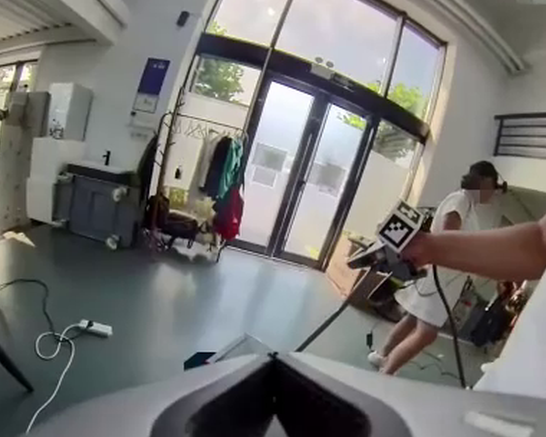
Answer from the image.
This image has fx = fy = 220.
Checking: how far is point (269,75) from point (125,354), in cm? 322.4
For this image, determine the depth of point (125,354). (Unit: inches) 35.2
